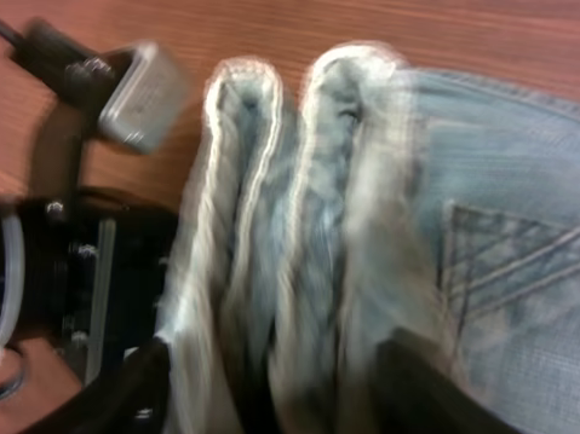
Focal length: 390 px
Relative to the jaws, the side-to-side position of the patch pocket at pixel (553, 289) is 128 millimeters to the right.
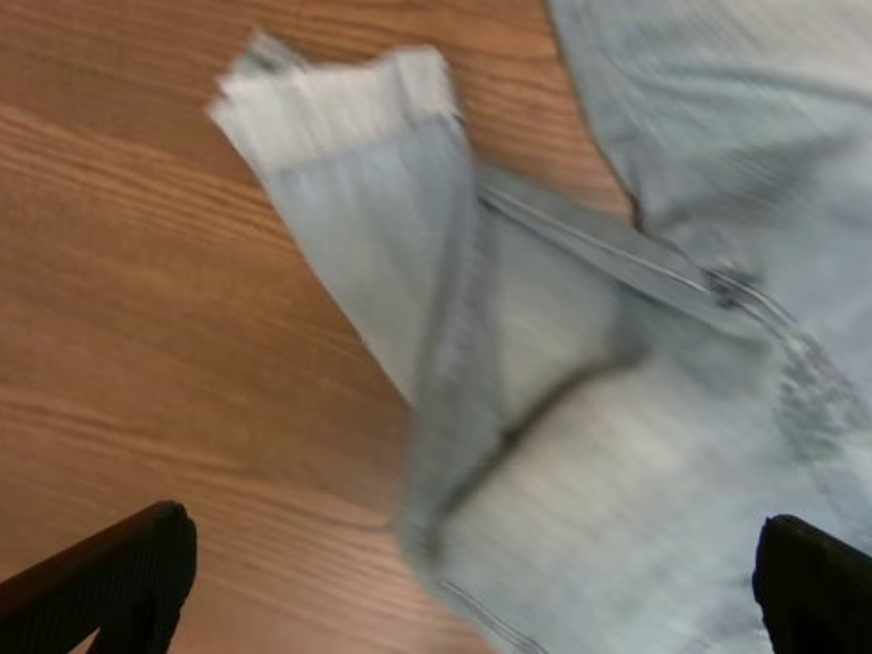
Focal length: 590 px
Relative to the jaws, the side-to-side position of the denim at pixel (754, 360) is 150 millimeters to the right.
